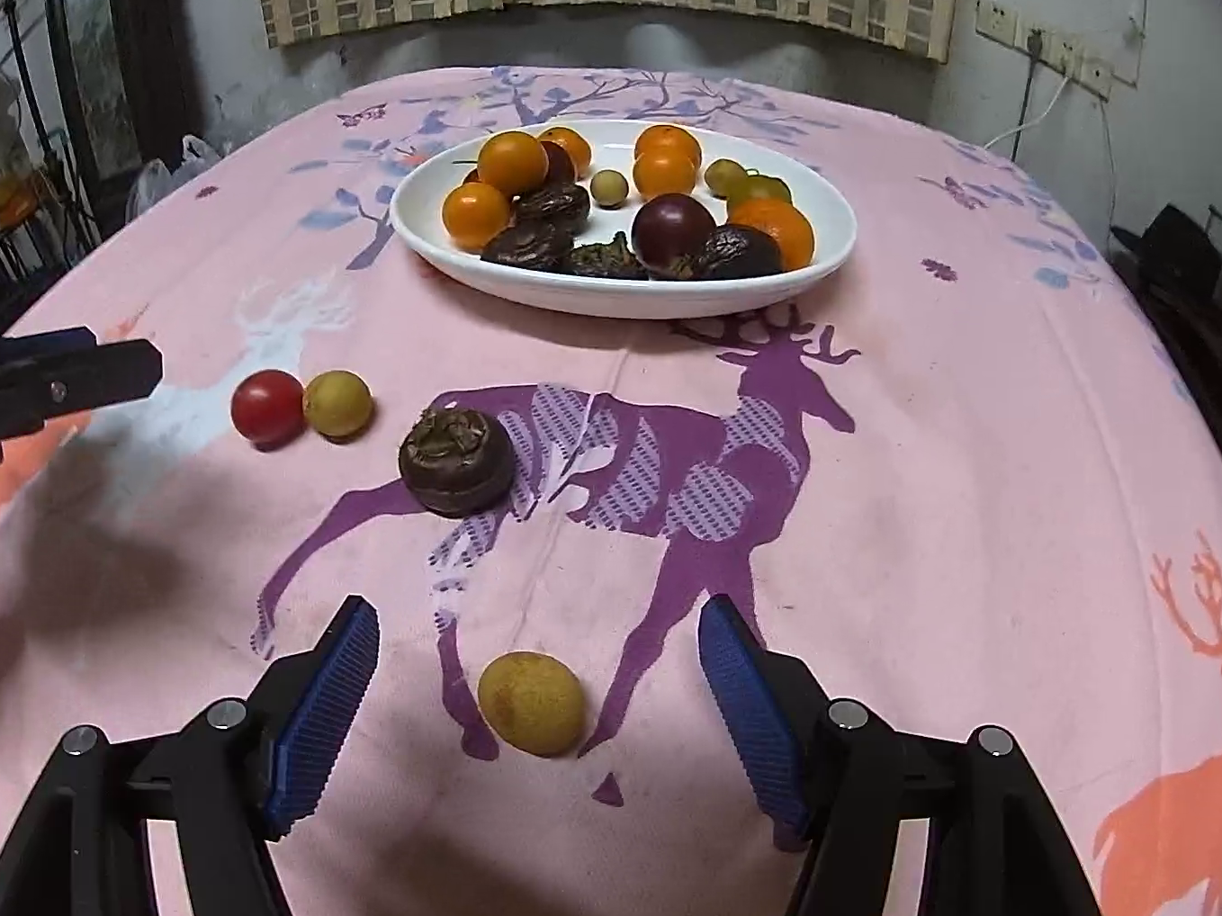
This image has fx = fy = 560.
To push the red tomato at (x=269, y=398) away from the dark brown fruit at (x=454, y=459), should I put my hand on the right or left side of the red tomato at (x=269, y=398), as seen from the camera?
[1] left
[2] right
Answer:
[2]
Suppose a calibration error shifted a marker from the dark brown fruit at (x=454, y=459) to the red tomato at (x=269, y=398). In which direction is the shift, left or right?
[1] right
[2] left
Answer:
[2]
